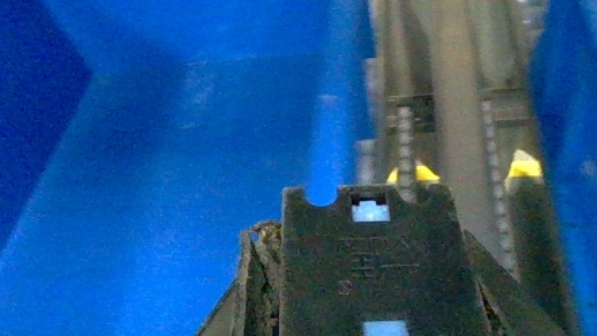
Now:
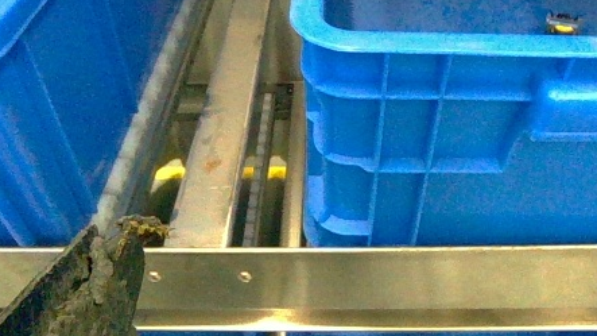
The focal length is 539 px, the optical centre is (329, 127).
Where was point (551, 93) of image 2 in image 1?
out of view
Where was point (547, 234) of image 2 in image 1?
out of view
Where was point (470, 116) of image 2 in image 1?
out of view
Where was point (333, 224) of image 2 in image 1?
out of view
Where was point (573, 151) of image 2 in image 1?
out of view
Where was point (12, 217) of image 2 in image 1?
out of view
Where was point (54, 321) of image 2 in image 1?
on the gripper
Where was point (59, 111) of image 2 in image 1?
out of view
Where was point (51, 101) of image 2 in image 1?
out of view
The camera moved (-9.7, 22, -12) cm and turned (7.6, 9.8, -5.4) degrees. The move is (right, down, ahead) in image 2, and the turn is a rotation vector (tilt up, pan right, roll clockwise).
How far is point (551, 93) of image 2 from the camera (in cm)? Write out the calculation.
Same point in image 1: out of view, so can't triangulate
Depth ~ 22.8 cm
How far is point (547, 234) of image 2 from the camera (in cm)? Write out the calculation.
Same point in image 1: out of view, so can't triangulate
Depth ~ 31.6 cm
